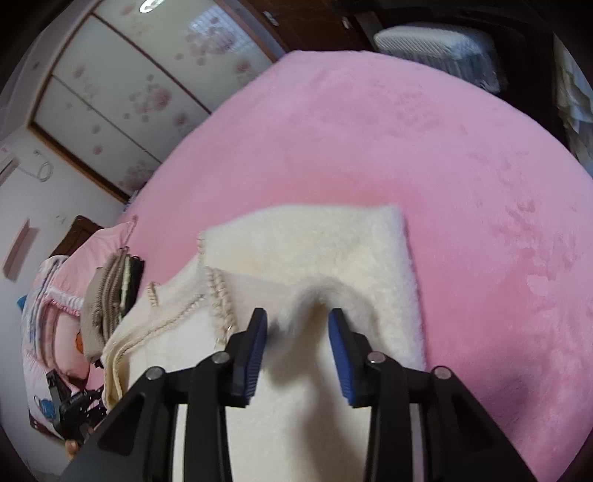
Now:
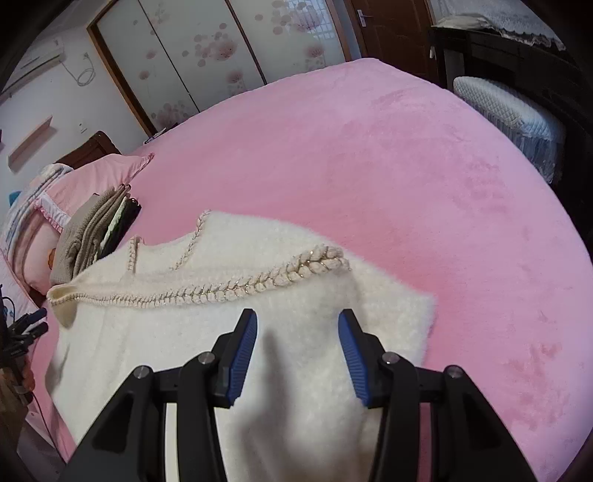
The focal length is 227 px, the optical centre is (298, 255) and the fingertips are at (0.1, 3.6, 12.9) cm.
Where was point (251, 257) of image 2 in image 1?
[251, 245]
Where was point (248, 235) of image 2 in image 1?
[239, 231]
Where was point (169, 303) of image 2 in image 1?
[196, 307]
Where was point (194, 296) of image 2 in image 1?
[212, 289]
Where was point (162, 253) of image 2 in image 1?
[177, 283]
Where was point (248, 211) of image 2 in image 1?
[234, 216]
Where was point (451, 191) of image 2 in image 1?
[387, 128]
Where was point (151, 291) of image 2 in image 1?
[177, 309]
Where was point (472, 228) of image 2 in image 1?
[412, 146]
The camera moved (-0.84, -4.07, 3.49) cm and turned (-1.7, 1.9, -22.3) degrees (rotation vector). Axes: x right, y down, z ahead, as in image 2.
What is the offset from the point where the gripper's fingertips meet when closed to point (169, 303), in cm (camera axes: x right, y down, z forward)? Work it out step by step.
In image 1: (196, 307)
Lens distortion: too large to triangulate
Depth by eye ~ 17.5 cm
Right of the camera ~ -11.4 cm
Down from the camera ~ 4.3 cm
Offset = (right, down, depth) - fingertips = (-11.4, 4.3, 17.5) - (0.1, 3.6, 12.9) = (-11.5, 0.7, 4.6) cm
Between the fingers? no
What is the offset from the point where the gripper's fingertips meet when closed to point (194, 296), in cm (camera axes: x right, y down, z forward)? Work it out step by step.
In image 1: (212, 289)
Lens distortion: small
Corrected for the turn = (212, 289) rotated by (1.7, -1.9, 22.3) degrees = (198, 246)
Disparity in y = 246 - 296 = -50 px
Pixels from centre = 246 - 255 = -9 px
Depth = (focal length * move down - pixels from centre * move ahead) / disparity = (227 * (-4.07) - (-9) * 3.49) / (-50) = (-923.89 - (-31.41)) / (-50) = -892.48 / (-50) = 17.8 cm
Right of the camera ~ -8.9 cm
Down from the camera ~ 3.5 cm
Offset = (right, down, depth) - fingertips = (-8.9, 3.5, 17.8) - (0.1, 3.6, 12.9) = (-9.0, -0.1, 4.9) cm
Between the fingers? no
